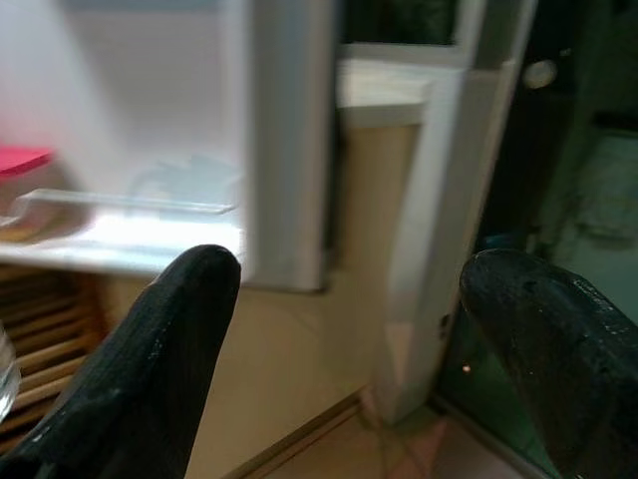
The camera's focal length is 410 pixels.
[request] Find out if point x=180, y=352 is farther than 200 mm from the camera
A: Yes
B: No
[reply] B
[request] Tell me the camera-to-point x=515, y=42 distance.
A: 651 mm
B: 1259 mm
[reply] A
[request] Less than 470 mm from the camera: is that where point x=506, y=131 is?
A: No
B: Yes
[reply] A
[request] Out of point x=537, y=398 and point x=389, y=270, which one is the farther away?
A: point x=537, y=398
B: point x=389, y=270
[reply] B
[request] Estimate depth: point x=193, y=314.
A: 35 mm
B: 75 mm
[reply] B
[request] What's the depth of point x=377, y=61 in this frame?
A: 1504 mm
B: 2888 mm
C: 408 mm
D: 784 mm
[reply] D
